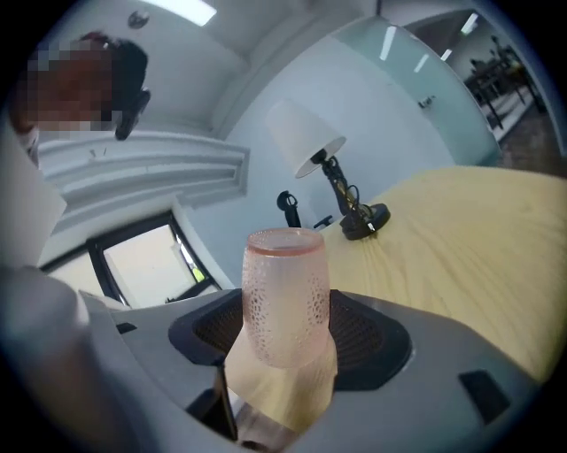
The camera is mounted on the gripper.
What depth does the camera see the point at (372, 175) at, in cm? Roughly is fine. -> 117 cm.
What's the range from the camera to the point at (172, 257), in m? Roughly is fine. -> 1.24 m.
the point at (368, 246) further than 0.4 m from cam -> No.
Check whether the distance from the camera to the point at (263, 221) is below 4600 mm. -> Yes.
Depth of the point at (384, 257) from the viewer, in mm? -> 178 mm.
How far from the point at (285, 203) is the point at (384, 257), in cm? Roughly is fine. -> 108 cm.
